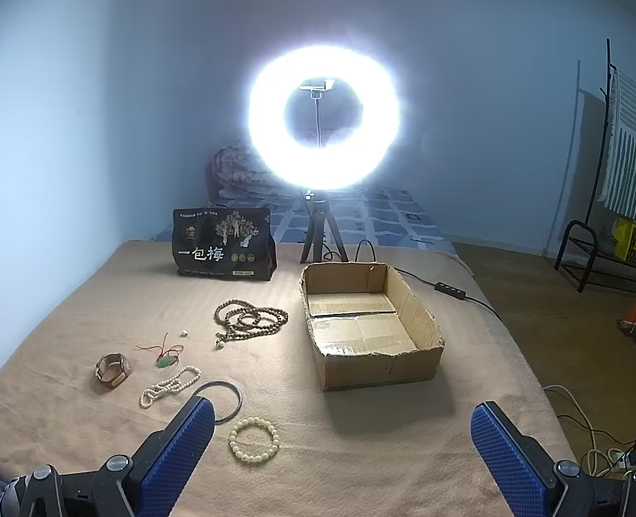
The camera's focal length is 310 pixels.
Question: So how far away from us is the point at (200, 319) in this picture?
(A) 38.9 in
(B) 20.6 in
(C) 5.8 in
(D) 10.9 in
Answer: (B) 20.6 in

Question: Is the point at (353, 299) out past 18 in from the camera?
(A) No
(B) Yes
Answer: (B) Yes

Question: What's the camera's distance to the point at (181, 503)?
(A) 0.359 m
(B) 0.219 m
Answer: (B) 0.219 m

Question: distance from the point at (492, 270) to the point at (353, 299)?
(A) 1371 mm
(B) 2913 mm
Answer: (A) 1371 mm

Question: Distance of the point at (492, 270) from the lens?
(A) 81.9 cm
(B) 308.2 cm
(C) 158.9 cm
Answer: (C) 158.9 cm

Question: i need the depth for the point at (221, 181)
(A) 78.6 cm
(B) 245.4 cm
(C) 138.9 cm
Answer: (C) 138.9 cm

